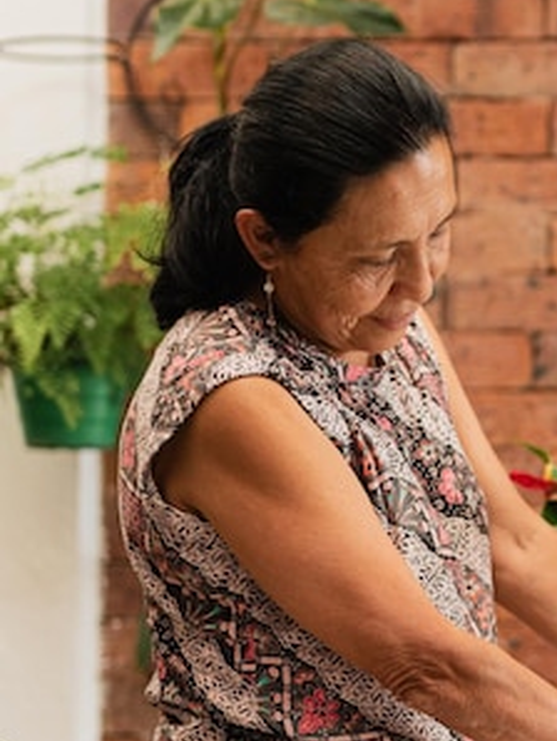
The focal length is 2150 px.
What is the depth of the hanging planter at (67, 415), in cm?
317.4
